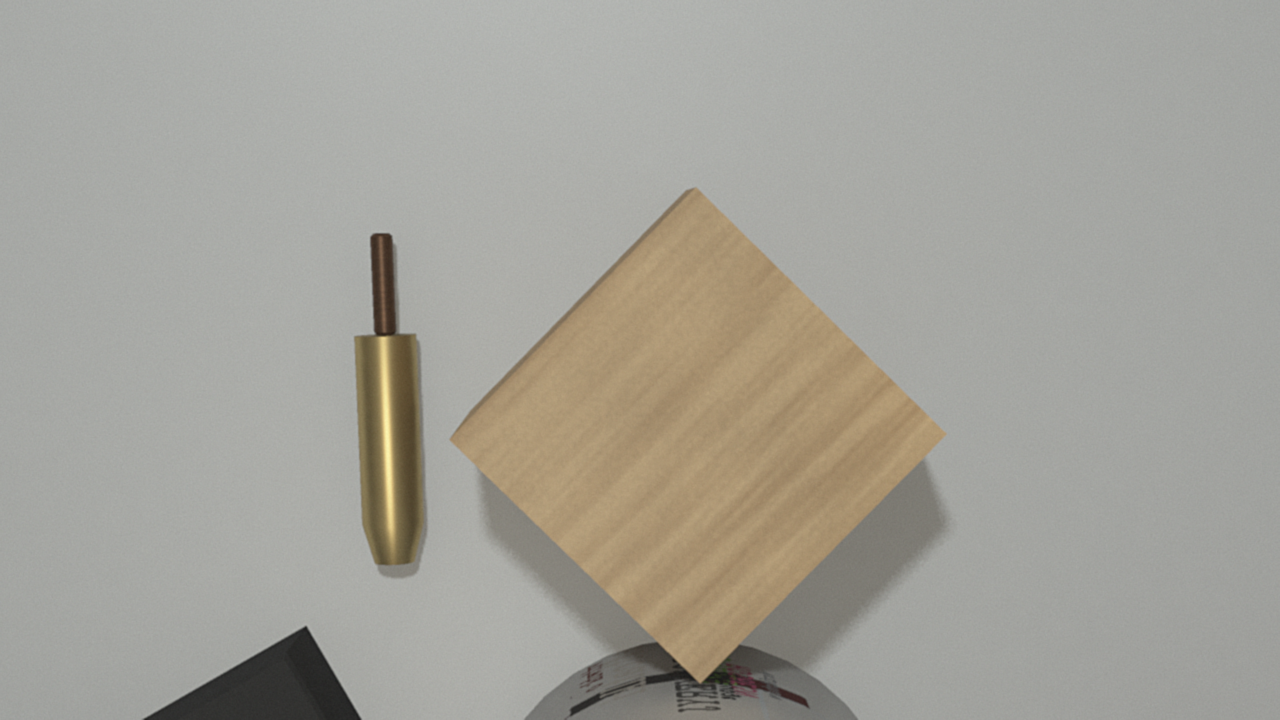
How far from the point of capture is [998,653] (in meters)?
0.426

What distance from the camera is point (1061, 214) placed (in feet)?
1.381

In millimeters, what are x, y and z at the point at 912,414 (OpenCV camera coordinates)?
(43, 9, 368)

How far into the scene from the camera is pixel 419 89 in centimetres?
41.9

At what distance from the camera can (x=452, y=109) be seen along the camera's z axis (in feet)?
1.374

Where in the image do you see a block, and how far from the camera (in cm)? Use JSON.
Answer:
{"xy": [696, 434], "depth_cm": 36.8}

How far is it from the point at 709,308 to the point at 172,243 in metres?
0.109

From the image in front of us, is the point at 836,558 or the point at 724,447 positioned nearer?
the point at 724,447

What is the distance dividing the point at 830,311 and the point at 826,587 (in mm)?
50

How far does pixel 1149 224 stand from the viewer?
421mm

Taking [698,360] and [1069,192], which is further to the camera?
[1069,192]

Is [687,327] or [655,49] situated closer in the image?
[687,327]

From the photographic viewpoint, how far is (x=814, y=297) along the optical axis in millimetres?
422

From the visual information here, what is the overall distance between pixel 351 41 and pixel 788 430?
0.368ft

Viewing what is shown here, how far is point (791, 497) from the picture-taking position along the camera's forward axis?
0.368 m

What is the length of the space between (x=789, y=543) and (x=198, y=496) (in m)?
0.116

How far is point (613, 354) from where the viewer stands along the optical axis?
14.44 inches

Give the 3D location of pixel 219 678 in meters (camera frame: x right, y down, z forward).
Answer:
(-0.075, 0.056, 0.418)
